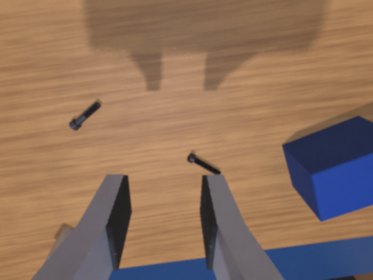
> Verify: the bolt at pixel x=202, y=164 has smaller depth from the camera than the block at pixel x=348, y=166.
no
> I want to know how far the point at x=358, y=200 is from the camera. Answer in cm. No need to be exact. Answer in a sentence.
In camera coordinates, the point at x=358, y=200 has a depth of 20 centimeters.
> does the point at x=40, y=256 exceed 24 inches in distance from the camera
no
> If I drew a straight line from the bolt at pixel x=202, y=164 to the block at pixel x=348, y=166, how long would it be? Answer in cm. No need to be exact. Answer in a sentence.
The vector from the bolt at pixel x=202, y=164 to the block at pixel x=348, y=166 has a length of 12 centimeters.
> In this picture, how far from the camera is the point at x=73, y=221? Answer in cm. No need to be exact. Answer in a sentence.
In this image, the depth of the point at x=73, y=221 is roughly 25 centimeters.
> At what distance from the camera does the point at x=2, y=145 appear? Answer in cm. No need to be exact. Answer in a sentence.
The z-distance from the camera to the point at x=2, y=145 is 20 centimeters.
